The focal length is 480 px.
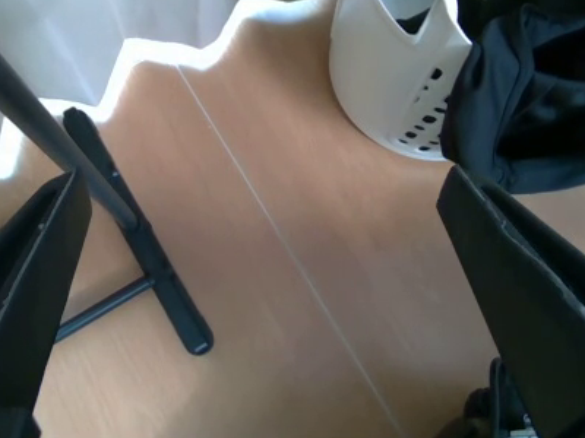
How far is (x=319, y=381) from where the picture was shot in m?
0.68

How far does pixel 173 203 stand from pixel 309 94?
0.928 feet

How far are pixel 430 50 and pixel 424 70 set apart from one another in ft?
0.13

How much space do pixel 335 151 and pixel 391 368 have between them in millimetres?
331

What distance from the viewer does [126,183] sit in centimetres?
69.8

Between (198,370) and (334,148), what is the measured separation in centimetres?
39.1

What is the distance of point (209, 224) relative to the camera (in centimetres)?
71.4

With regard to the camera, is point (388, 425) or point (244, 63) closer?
point (388, 425)

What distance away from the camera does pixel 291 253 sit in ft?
2.37

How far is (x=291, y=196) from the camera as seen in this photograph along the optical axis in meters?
0.74

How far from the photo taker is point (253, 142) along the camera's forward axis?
754mm

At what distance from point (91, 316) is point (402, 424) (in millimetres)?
452

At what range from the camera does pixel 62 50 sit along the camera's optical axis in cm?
54.7

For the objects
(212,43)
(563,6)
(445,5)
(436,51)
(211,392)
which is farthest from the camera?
(212,43)

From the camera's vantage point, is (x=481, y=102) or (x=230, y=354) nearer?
(x=481, y=102)

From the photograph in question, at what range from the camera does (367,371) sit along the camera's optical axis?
0.70m

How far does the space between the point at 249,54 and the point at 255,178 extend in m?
0.22

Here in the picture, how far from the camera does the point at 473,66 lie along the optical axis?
429 mm

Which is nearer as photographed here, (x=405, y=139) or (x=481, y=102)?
(x=481, y=102)

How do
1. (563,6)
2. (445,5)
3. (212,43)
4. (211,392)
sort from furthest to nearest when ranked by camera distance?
(212,43), (211,392), (563,6), (445,5)

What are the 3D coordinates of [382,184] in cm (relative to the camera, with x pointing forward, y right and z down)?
(76.8, 13.5, -5.4)

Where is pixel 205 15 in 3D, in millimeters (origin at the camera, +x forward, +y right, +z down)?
(683, -127, -298)

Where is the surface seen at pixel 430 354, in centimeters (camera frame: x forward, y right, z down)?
(71.6, 19.1, 19.0)
